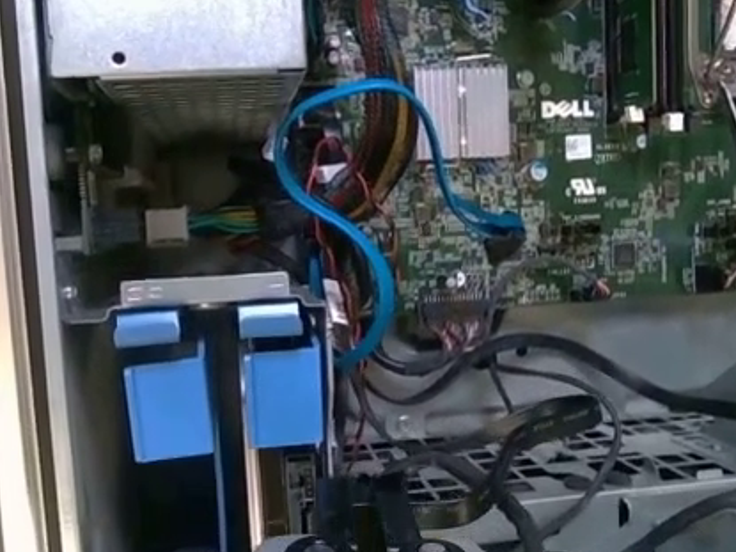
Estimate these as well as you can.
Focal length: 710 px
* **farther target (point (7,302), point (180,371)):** Point (7,302).
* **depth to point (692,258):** 37 cm.
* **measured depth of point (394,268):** 33 cm.
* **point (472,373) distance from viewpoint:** 35 cm.
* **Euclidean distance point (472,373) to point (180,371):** 20 cm.
